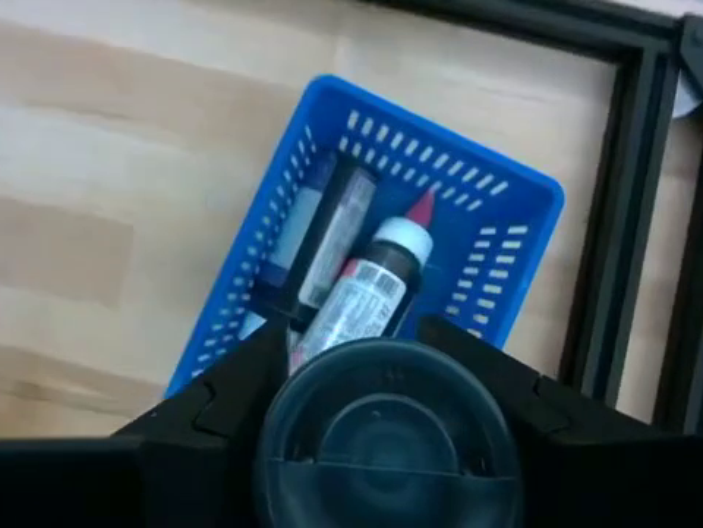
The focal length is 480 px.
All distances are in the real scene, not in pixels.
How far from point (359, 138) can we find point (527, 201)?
7.8cm

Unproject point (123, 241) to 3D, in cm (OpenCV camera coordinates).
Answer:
(-11.7, -1.2, 23.7)

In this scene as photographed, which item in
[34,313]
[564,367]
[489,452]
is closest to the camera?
[489,452]

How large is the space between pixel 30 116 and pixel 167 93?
0.072 metres

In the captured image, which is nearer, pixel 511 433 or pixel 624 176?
pixel 511 433

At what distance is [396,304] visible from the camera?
21.1 cm

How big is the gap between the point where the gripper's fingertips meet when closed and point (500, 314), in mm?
106

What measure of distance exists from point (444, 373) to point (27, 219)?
246 mm

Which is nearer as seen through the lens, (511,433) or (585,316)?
(511,433)

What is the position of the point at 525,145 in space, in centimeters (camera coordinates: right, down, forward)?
(9.2, -6.3, 26.1)

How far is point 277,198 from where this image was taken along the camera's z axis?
7.79 inches

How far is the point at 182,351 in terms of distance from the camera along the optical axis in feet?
0.782

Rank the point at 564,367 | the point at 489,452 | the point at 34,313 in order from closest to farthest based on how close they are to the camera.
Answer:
the point at 489,452 < the point at 34,313 < the point at 564,367

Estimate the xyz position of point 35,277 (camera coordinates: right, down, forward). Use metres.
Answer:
(-0.162, 0.007, 0.232)

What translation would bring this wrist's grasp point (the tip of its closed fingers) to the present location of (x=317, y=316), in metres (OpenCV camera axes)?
(-0.018, 0.004, 0.099)

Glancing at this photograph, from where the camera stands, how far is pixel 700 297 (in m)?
0.258

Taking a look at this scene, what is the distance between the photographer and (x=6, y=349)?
0.754ft

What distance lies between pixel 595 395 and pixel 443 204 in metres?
0.121

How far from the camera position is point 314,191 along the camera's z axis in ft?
0.699

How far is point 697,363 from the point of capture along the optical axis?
0.251 metres

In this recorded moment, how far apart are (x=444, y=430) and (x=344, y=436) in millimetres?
14

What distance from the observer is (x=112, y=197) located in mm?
237

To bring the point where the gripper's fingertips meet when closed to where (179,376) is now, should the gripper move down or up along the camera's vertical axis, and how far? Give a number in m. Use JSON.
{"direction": "down", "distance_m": 0.025}

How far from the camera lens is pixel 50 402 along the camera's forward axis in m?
0.231

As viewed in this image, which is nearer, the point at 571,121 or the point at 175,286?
the point at 175,286

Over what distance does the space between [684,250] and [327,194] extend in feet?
0.664

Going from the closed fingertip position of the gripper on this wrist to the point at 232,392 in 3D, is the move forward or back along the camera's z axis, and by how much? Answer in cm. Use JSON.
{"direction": "back", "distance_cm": 4.1}
